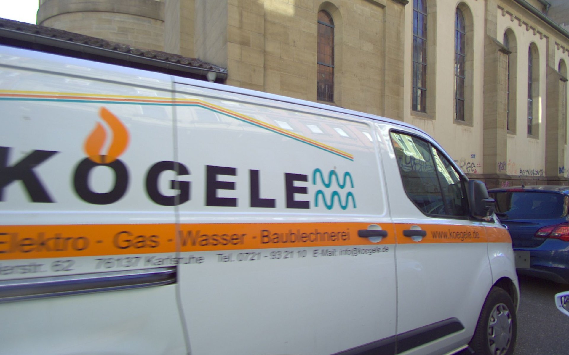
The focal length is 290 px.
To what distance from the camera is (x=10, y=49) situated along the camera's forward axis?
1.03 meters

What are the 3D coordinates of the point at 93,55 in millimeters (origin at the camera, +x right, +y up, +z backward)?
(-676, 418, -1021)

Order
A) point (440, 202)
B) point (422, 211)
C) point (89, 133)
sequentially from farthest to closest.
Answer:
1. point (440, 202)
2. point (422, 211)
3. point (89, 133)

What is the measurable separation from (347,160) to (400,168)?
0.48 metres

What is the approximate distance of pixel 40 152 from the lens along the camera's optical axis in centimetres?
104

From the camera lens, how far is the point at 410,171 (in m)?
1.85

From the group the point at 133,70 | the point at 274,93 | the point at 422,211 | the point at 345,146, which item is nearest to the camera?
the point at 133,70

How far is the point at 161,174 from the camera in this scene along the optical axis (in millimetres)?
1020

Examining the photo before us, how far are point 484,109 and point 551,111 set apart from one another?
19.8ft

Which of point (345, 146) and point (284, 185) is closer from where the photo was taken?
point (284, 185)

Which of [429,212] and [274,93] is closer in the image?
[274,93]

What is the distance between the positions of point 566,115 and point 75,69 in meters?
22.9

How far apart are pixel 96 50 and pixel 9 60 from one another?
0.27 m

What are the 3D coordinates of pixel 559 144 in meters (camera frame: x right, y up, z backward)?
(13.78, 1.71, -14.74)

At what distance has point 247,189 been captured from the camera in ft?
4.40

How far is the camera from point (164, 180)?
1147 millimetres

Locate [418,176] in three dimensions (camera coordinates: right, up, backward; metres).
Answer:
(0.87, 0.02, -1.91)

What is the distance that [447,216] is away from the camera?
81.1 inches

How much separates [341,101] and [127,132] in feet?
3.64

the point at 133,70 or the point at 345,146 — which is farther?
the point at 345,146

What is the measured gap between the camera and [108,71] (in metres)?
1.03

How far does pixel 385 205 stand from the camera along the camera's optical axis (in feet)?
5.87

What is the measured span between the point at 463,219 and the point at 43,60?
264 centimetres
